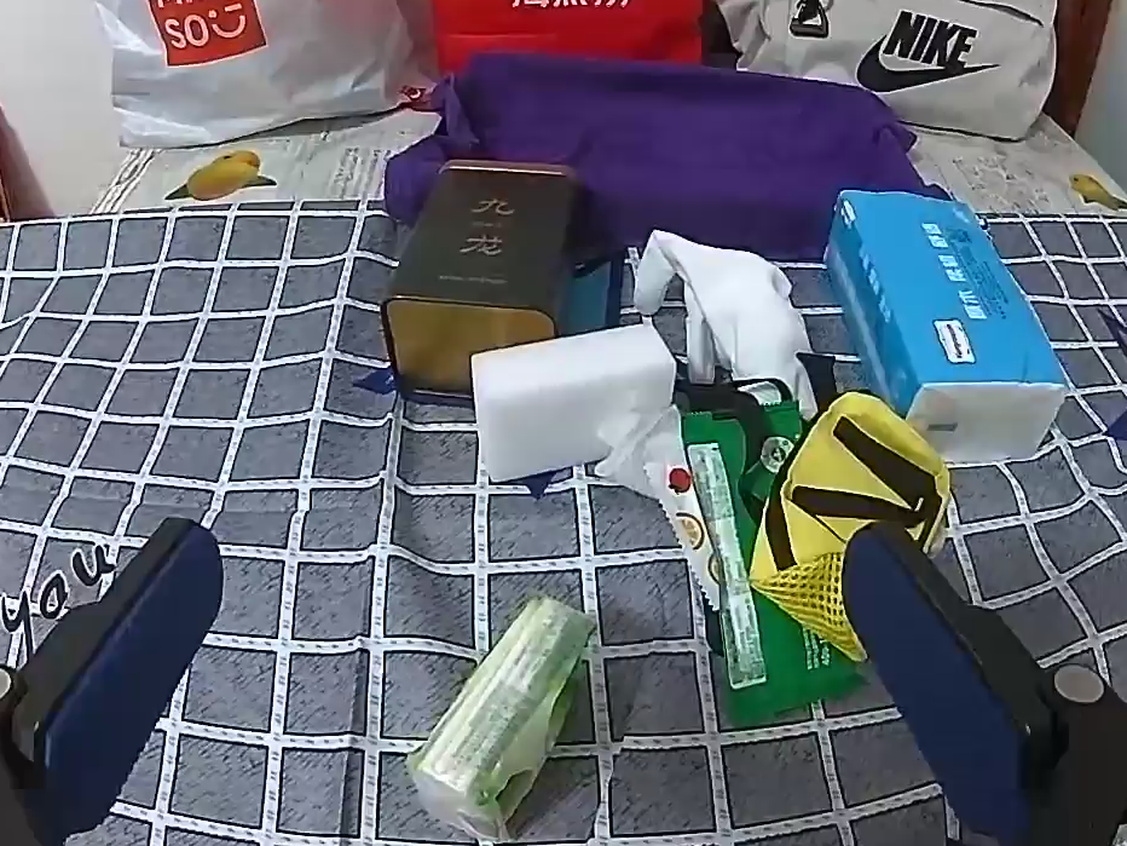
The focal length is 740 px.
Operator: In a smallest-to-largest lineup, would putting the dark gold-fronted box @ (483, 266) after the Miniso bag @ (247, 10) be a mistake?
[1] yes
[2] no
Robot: [1]
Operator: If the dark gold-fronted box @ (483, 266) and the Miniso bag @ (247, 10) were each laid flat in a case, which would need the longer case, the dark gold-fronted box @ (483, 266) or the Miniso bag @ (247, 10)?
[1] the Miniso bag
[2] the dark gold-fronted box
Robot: [1]
